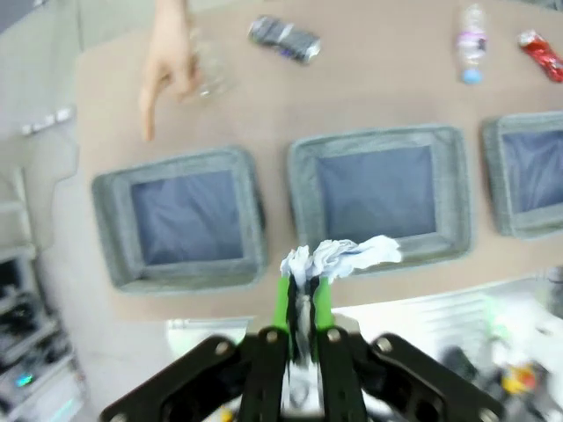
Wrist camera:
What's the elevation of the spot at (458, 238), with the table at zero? 0.040 m
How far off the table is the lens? 0.547 m
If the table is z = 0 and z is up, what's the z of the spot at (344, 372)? 0.466 m
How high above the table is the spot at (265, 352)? 0.456 m
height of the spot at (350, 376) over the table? 0.468 m
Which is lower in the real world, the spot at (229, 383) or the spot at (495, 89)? the spot at (495, 89)
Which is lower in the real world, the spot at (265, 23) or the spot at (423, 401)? the spot at (265, 23)
